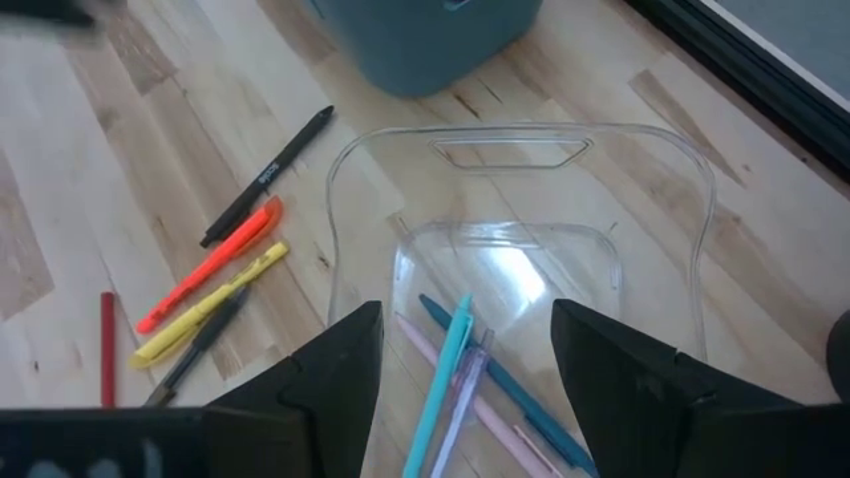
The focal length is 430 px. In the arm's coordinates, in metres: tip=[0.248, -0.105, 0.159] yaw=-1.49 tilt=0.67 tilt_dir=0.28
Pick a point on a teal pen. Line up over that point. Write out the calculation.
Teal pen: at (458, 331)
Spot straight below the gripper: (484, 350)
Gap right in the picture: about -0.014 m
Gap up in the picture: about 0.010 m
Picture right, in the arm's axes = (cos(yaw), sin(yaw)) = (cos(-1.49), sin(-1.49)) = (0.081, -0.997)
Picture up, in the arm's axes = (-sin(yaw), cos(yaw)) = (0.997, 0.081)
Move = gap right * picture right + gap up * picture up = -0.014 * (0.081, -0.997) + 0.010 * (0.997, 0.081) = (0.009, 0.015) m
New position = tip + move = (0.248, -0.105) + (0.009, 0.015) = (0.257, -0.090) m
Length of the move = sqrt(0.009^2 + 0.015^2) = 0.017 m
Lined up already (within 0.02 m)? 0.017 < 0.02, so yes
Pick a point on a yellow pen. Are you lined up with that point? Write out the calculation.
Yellow pen: at (178, 332)
Spot straight below the gripper: (484, 350)
Gap right in the picture: about -0.212 m
Gap up in the picture: about 0.013 m
Picture right, in the arm's axes = (cos(yaw), sin(yaw)) = (cos(-1.49), sin(-1.49)) = (0.081, -0.997)
Picture up, in the arm's axes = (-sin(yaw), cos(yaw)) = (0.997, 0.081)
Move = gap right * picture right + gap up * picture up = -0.212 * (0.081, -0.997) + 0.013 * (0.997, 0.081) = (-0.004, 0.212) m
New position = tip + move = (0.248, -0.105) + (-0.004, 0.212) = (0.244, 0.107) m
Length of the move = sqrt((-0.004)^2 + 0.212^2) = 0.212 m
Lined up (within 0.02 m)? 0.212 >= 0.02, so no
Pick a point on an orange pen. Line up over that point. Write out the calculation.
Orange pen: at (260, 223)
Spot straight below the gripper: (484, 350)
Gap right in the picture: about -0.160 m
Gap up in the picture: about 0.091 m
Picture right, in the arm's axes = (cos(yaw), sin(yaw)) = (cos(-1.49), sin(-1.49)) = (0.081, -0.997)
Picture up, in the arm's axes = (-sin(yaw), cos(yaw)) = (0.997, 0.081)
Move = gap right * picture right + gap up * picture up = -0.160 * (0.081, -0.997) + 0.091 * (0.997, 0.081) = (0.078, 0.167) m
New position = tip + move = (0.248, -0.105) + (0.078, 0.167) = (0.326, 0.062) m
Length of the move = sqrt(0.078^2 + 0.167^2) = 0.184 m
Lined up already (within 0.02 m)? 0.184 >= 0.02, so no
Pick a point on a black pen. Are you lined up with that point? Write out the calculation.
Black pen: at (231, 218)
Spot straight below the gripper: (484, 350)
Gap right in the picture: about -0.186 m
Gap up in the picture: about 0.097 m
Picture right, in the arm's axes = (cos(yaw), sin(yaw)) = (cos(-1.49), sin(-1.49)) = (0.081, -0.997)
Picture up, in the arm's axes = (-sin(yaw), cos(yaw)) = (0.997, 0.081)
Move = gap right * picture right + gap up * picture up = -0.186 * (0.081, -0.997) + 0.097 * (0.997, 0.081) = (0.082, 0.193) m
New position = tip + move = (0.248, -0.105) + (0.082, 0.193) = (0.330, 0.088) m
Length of the move = sqrt(0.082^2 + 0.193^2) = 0.210 m
Lined up (within 0.02 m)? 0.210 >= 0.02, so no
